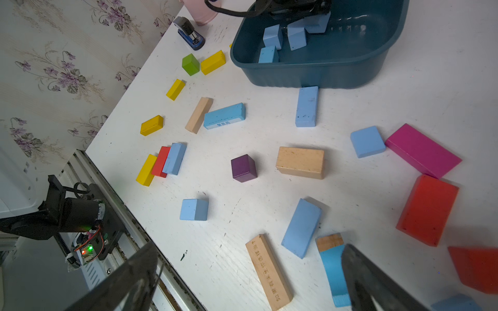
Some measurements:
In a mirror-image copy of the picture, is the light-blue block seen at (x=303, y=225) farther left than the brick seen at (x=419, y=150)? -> No
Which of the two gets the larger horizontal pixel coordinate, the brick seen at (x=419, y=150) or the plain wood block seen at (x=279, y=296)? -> The brick
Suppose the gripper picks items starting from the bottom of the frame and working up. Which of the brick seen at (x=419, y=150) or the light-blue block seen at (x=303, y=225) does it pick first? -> The light-blue block
